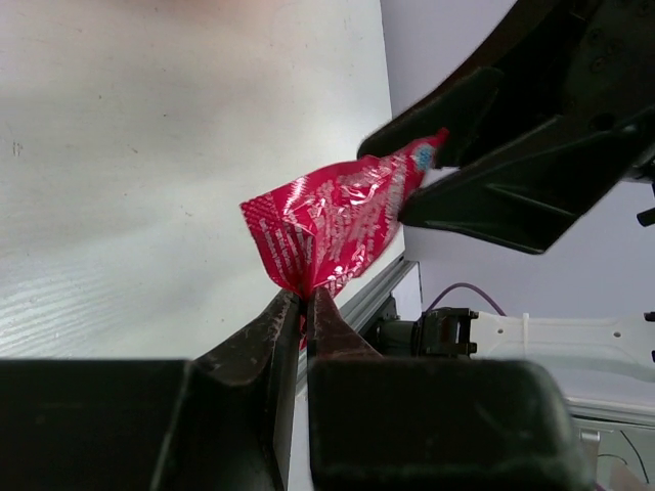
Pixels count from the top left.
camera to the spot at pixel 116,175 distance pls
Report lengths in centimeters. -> Roughly 23.5cm.
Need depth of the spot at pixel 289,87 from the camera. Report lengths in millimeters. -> Roughly 415mm.
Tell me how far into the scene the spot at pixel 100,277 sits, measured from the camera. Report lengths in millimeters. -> Roughly 224mm.
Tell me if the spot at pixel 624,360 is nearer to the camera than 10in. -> Nope.
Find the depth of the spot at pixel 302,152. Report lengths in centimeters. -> Roughly 43.6cm.
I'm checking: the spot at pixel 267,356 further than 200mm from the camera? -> Nope.
